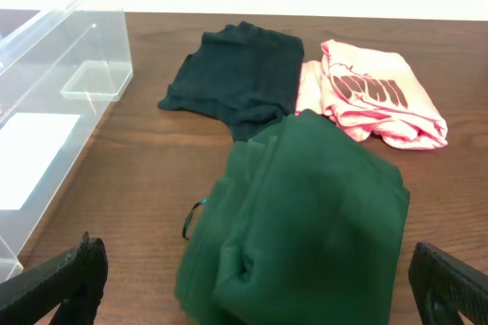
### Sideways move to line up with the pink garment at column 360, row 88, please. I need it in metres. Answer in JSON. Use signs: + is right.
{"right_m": 0.106}

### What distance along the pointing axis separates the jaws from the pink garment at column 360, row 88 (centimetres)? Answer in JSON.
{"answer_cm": 25.0}

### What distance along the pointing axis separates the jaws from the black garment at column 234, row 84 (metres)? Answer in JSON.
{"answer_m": 0.293}

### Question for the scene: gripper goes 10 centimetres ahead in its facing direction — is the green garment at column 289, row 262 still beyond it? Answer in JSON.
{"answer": false}

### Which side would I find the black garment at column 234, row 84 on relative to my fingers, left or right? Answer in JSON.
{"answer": "left"}

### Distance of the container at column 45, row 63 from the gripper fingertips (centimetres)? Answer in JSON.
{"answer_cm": 23.1}

